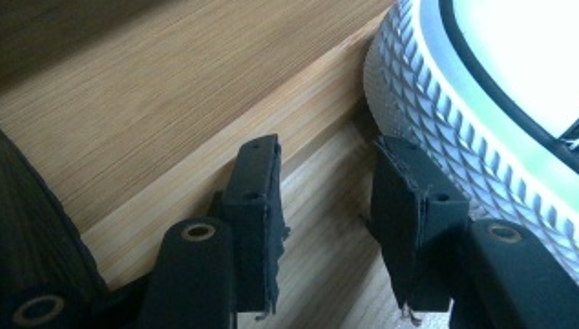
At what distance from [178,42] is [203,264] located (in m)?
0.098

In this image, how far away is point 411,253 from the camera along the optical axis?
0.243 ft

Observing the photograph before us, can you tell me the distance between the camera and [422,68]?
95 mm

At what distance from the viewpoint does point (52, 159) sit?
11.2 centimetres

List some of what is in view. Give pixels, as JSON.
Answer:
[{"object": "sneaker", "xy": [543, 48]}]

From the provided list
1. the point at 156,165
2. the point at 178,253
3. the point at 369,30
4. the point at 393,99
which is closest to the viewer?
the point at 178,253

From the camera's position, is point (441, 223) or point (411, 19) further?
point (411, 19)

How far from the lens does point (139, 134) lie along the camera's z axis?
0.118 metres

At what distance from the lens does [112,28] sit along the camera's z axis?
0.139m

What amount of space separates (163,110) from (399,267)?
0.273ft

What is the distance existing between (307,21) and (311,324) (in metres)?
0.104

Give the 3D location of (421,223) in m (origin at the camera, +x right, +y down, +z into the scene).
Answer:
(0.024, 0.011, 0.071)

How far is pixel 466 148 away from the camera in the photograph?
0.087 metres

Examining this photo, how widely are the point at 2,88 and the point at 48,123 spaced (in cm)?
2.3

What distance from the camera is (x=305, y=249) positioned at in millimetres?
107

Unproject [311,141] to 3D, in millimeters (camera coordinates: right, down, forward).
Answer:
(7, -7, 119)

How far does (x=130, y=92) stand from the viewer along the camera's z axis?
0.126 metres

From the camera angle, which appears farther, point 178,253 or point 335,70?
point 335,70
